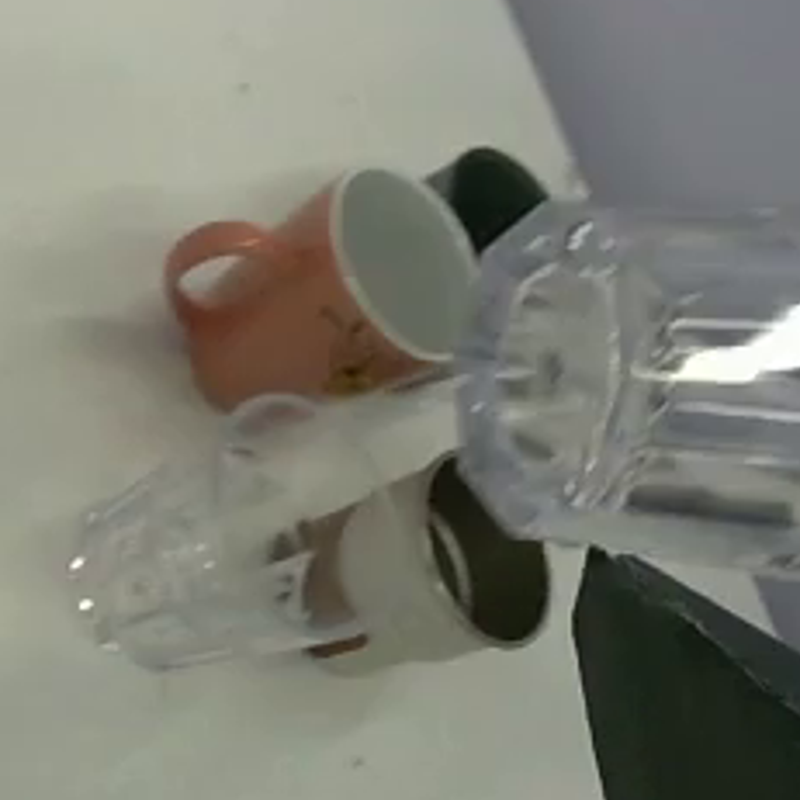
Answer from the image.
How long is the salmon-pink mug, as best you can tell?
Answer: 11.6 cm end to end.
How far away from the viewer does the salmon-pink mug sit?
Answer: It's roughly 48.0 cm from the lens.
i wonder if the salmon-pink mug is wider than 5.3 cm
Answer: Yes
